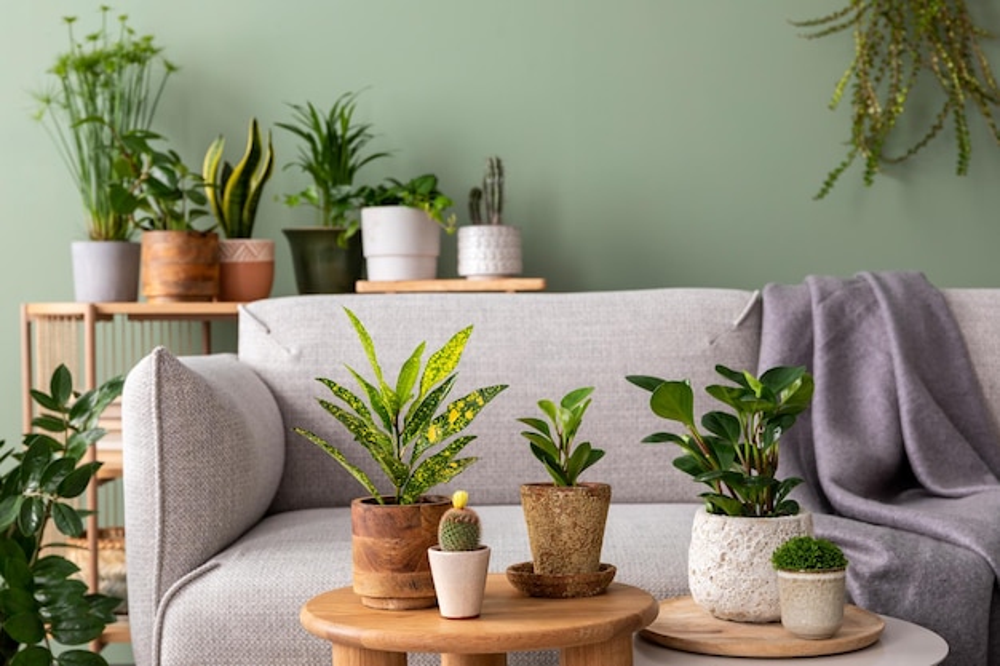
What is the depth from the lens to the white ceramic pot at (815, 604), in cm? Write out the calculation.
Edge pixels: (778, 604), (846, 604)
True span across the line of sight: about 7.4 cm
Span in pixels = 846 - 778 = 68 px
Focal length: about 1290 px
Depth = focal length * true span / span in pixels = 1290 * 7.4 / 68 = 140.4 cm
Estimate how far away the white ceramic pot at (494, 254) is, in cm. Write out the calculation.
Edge pixels: (457, 250), (522, 250)
True span across the line of sight: about 14.9 cm
Span in pixels = 522 - 457 = 65 px
Depth = focal length * true span / span in pixels = 1290 * 14.9 / 65 = 295.7 cm
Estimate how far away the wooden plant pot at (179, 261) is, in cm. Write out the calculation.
Edge pixels: (140, 266), (219, 266)
True span across the line of sight: about 17.9 cm
Span in pixels = 219 - 140 = 79 px
Depth = focal length * true span / span in pixels = 1290 * 17.9 / 79 = 292.3 cm
